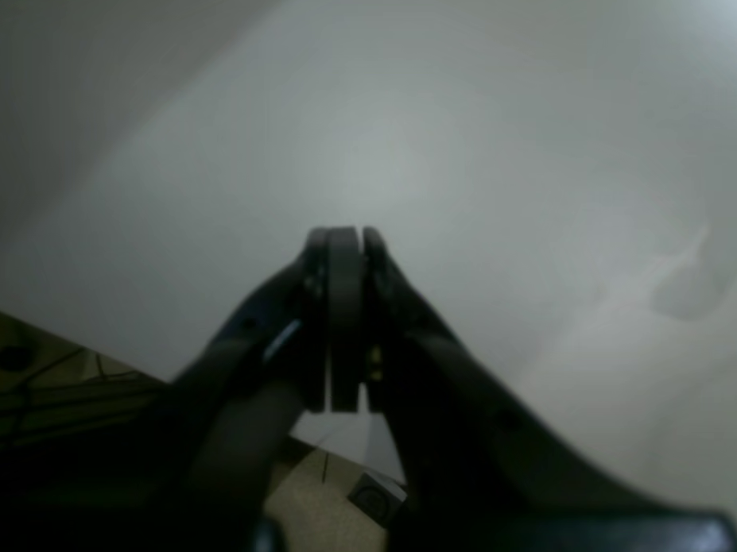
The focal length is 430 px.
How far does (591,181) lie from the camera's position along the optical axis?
0.193 meters

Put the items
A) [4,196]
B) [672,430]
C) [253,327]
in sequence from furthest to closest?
1. [4,196]
2. [672,430]
3. [253,327]

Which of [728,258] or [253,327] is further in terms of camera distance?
[728,258]

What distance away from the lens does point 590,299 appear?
18.6 centimetres

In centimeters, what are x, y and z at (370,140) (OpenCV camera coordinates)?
(0.1, -6.6, 21.1)

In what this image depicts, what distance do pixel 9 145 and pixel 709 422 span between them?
37.8cm

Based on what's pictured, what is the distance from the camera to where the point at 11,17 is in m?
0.259

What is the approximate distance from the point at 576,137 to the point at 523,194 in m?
0.035

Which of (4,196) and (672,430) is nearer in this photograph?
(672,430)

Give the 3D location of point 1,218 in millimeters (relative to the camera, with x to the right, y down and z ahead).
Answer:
(-214, -33, 237)

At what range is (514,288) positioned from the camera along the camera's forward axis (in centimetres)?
19.1

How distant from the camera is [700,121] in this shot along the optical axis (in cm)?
19.1

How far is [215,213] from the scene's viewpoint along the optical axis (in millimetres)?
217

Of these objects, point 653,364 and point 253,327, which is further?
point 653,364

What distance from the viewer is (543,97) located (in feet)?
0.666

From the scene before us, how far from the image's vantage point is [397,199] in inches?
8.03

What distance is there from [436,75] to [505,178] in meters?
0.062

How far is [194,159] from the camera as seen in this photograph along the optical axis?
0.225m

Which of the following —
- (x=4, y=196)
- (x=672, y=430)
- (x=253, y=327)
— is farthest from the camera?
(x=4, y=196)

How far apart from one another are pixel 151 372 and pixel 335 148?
14.3 cm

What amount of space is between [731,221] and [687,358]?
59 millimetres

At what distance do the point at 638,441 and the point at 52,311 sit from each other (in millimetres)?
284

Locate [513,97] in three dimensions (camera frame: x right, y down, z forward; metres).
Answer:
(0.067, -0.083, 0.205)
